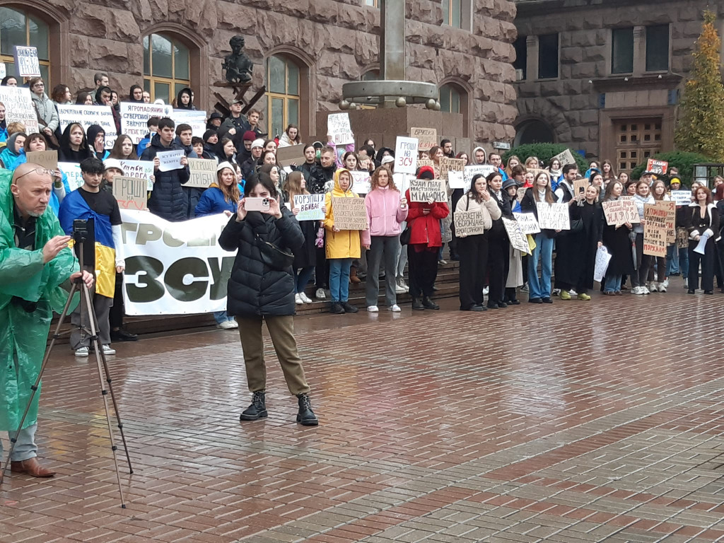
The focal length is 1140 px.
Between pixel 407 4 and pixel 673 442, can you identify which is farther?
pixel 407 4

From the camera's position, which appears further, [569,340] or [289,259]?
[569,340]

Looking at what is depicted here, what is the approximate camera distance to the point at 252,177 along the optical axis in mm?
8891

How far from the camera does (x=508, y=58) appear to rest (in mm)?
34375

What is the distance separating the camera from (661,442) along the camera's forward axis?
823cm

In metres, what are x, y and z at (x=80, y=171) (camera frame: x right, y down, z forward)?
(-3.46, -1.23, 13.99)

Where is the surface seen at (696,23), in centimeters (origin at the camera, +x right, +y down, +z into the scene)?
(1168, -865, 3978)

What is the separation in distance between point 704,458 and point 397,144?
391 inches

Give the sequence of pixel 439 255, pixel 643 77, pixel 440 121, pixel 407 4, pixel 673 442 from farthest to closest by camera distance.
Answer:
pixel 643 77, pixel 407 4, pixel 440 121, pixel 439 255, pixel 673 442

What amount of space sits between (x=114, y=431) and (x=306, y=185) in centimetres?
830

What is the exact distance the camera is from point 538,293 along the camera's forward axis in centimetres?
1819

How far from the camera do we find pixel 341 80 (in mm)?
27625

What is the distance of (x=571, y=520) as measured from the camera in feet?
20.5

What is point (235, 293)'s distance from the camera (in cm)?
881

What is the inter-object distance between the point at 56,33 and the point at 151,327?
352 inches

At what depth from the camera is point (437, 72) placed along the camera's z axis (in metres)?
31.0

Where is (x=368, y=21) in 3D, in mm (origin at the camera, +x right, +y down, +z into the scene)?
(149, -6180, 28188)

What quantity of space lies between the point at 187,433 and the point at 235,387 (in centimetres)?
194

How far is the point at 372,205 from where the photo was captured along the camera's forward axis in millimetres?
16094

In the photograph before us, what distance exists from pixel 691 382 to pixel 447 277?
878 cm

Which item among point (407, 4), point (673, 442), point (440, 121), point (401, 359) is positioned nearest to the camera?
point (673, 442)

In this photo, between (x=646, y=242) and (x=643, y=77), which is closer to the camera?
(x=646, y=242)

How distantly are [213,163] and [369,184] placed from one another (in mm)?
2882
